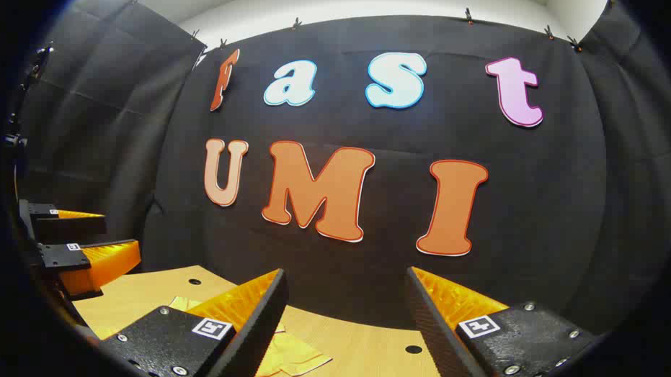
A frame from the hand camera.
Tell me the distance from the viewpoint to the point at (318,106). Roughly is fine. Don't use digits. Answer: Seventy-three centimetres
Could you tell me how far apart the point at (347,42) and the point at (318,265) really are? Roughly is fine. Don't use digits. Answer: Ninety centimetres
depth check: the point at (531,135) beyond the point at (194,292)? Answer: Nope
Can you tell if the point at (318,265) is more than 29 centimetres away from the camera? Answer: Yep
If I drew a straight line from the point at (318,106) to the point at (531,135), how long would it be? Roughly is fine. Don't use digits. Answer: Seventy centimetres
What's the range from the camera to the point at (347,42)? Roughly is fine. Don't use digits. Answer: Seventy-one centimetres
